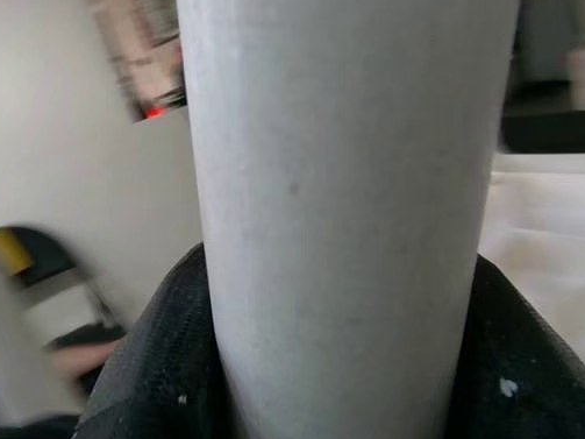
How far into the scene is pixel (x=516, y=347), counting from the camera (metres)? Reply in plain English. Judging by eye, pixel (x=516, y=347) is 0.060 metres from the camera.
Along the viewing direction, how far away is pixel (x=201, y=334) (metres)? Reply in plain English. In this image, the depth of pixel (x=201, y=334) is roughly 0.063 metres.
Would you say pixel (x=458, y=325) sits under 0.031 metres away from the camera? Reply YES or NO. NO
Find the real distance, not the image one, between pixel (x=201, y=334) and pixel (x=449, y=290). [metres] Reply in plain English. Straight-line distance, pixel (x=201, y=334) to pixel (x=449, y=290): 0.032 metres.
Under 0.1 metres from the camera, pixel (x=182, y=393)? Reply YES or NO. YES
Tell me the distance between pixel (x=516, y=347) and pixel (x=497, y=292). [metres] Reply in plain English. Between pixel (x=516, y=347) and pixel (x=497, y=292), the distance is 0.010 metres.
